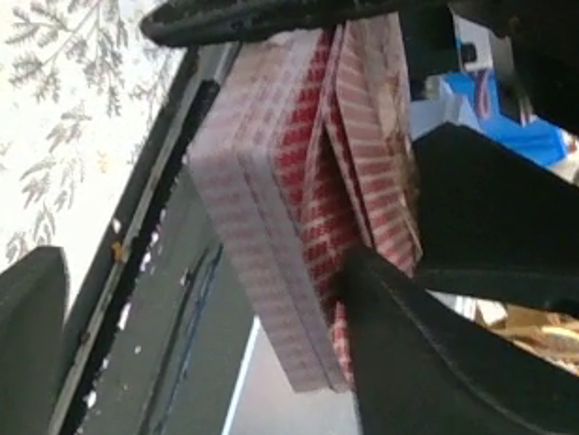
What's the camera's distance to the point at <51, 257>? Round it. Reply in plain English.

About 0.14 m.

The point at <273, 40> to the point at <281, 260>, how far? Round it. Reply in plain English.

Estimated: 0.05 m.

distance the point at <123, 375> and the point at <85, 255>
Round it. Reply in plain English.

The distance is about 0.07 m.

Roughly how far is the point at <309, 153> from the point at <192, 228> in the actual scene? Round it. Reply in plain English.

It's about 0.37 m.

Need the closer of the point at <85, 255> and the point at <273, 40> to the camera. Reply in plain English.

The nearer one is the point at <273, 40>.

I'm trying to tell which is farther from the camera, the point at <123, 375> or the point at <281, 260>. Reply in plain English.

That's the point at <123, 375>.

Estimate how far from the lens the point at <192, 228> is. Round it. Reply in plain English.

I'd say 0.50 m.

